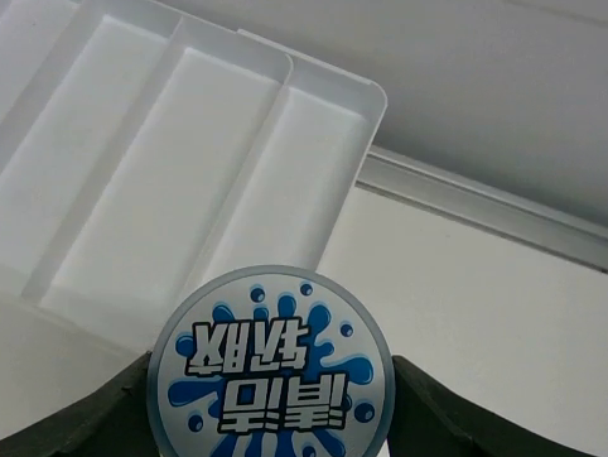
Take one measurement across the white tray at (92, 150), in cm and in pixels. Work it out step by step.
Physical size ≈ 26.2 cm
Edges: (46, 308), (172, 9)
Apparent size = √((172 − 46)² + (308 − 9)²) = 324 px
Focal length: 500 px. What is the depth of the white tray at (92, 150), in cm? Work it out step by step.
Distance from the camera = focal length × physical size ÷ apparent size = 500 × 26.2 ÷ 324 = 40.4 cm
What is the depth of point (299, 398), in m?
0.12
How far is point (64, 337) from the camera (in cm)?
36.1
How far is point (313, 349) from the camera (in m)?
0.12
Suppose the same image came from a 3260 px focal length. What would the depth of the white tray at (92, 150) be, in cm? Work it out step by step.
Distance from the camera = focal length × physical size ÷ apparent size = 3260 × 26.2 ÷ 324 = 263.6 cm
